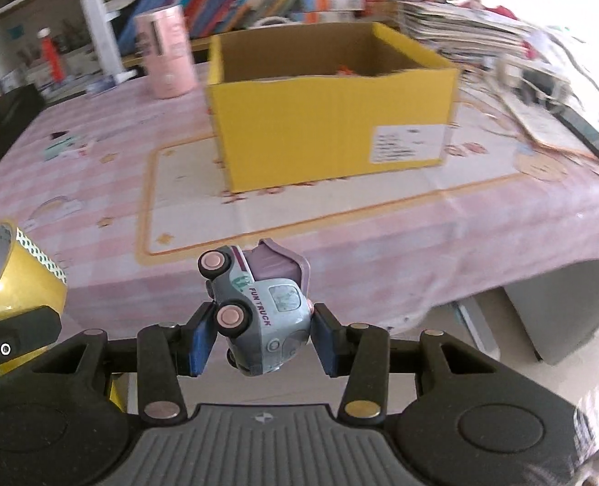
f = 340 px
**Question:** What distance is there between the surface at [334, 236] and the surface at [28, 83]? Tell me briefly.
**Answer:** The distance from the surface at [334, 236] to the surface at [28, 83] is 998 millimetres.

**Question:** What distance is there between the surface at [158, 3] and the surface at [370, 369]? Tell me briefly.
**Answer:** The distance from the surface at [158, 3] to the surface at [370, 369] is 860 millimetres.

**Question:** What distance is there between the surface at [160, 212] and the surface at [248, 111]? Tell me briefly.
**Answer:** The distance from the surface at [160, 212] to the surface at [248, 111] is 138 millimetres.

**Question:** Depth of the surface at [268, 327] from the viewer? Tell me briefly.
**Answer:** In camera coordinates, the surface at [268, 327] has a depth of 121 millimetres.

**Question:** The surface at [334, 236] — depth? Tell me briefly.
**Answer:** The z-distance from the camera to the surface at [334, 236] is 295 millimetres.

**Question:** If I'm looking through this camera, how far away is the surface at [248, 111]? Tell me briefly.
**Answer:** In camera coordinates, the surface at [248, 111] has a depth of 272 millimetres.

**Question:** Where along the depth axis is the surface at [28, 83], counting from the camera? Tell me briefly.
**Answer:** Measured from the camera, the surface at [28, 83] is 673 millimetres away.

